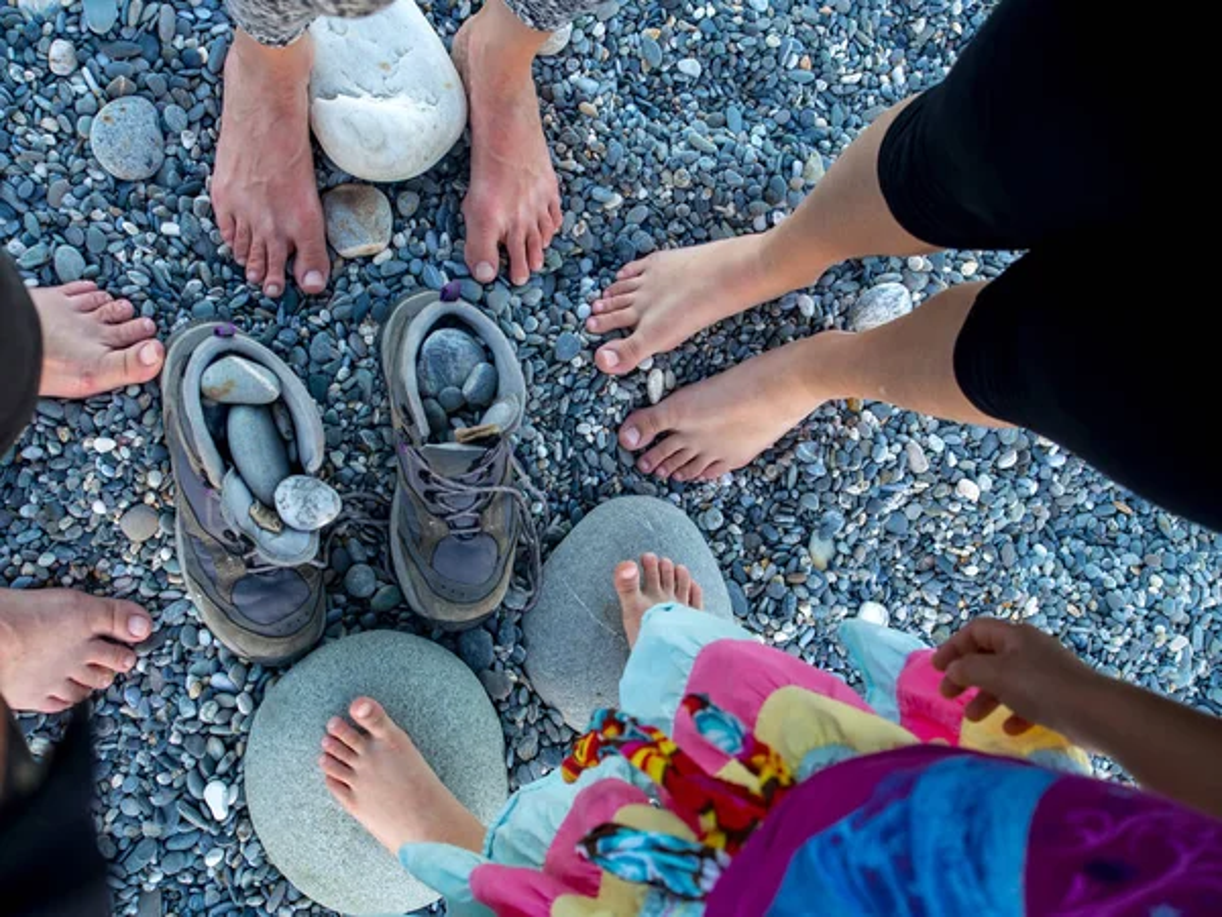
the smooth rounded stone at (593, 602) observed depth	114.1 cm
the hiking boot at (455, 459)–the smooth rounded stone at (593, 602) distance	22.1 cm
direct distance the spot at pixel (1060, 190)–the spot at pixel (1039, 667)	28.9 cm
greater camera distance (the spot at pixel (1039, 667), the hiking boot at (455, 459))	the hiking boot at (455, 459)
depth order the spot at pixel (1, 306) vs the spot at pixel (147, 488) - farther	the spot at pixel (147, 488)
estimated depth of the spot at pixel (1060, 190)	73.9 cm
straight-line distance the spot at pixel (147, 488) to the spot at pixel (1, 306)	40.0 cm
